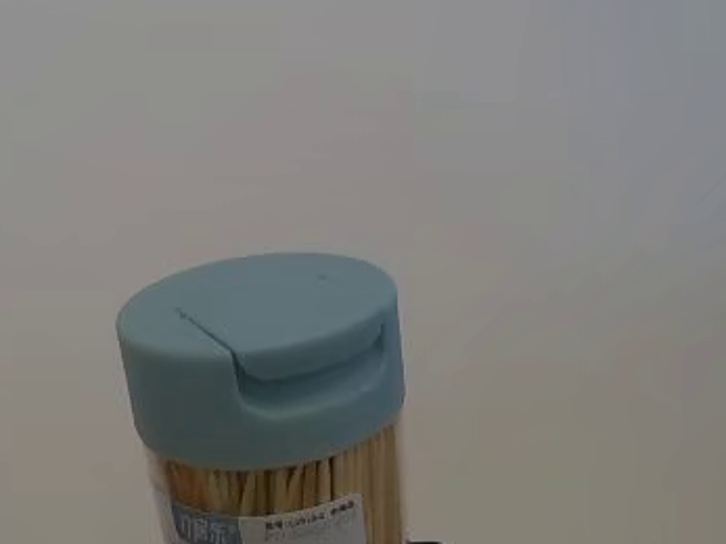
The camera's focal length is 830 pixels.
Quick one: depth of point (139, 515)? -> It's roughly 42.2 cm from the lens.
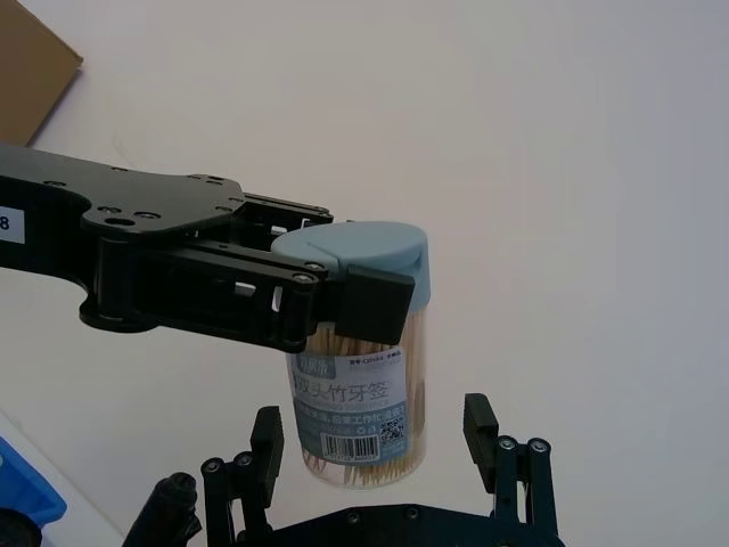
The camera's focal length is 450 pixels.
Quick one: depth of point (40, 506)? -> It's roughly 41.5 cm from the lens.
